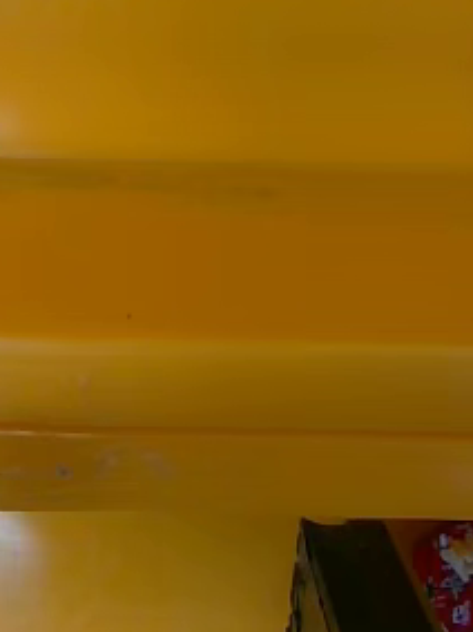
### Depth reading at the point at (291,72), in cm?
17.8

### Tell me: the point at (233,257) or the point at (32,575), which is nearer the camera?
point at (233,257)

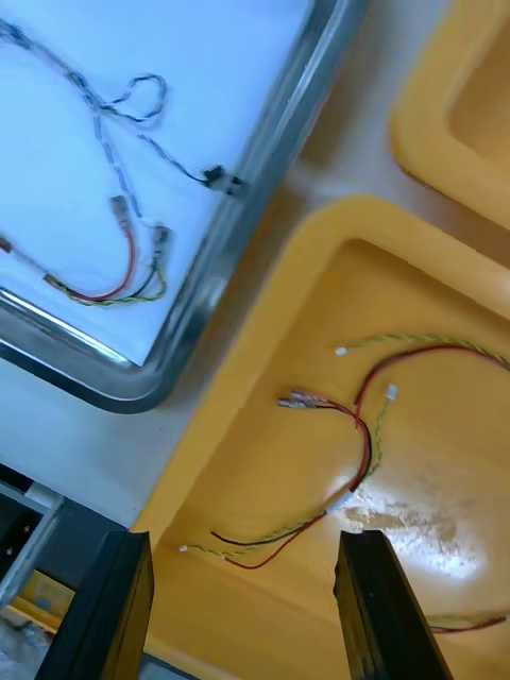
### Depth reading at the point at (111,472), in cm?
30.9

### Tell me: the point at (339,155) or the point at (109,393), which is nearer the camera?
point at (339,155)

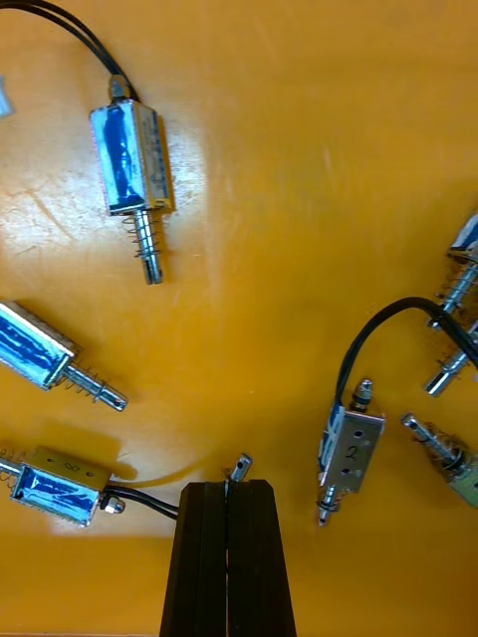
### Depth reading at the point at (51,296), in cm?
13.6

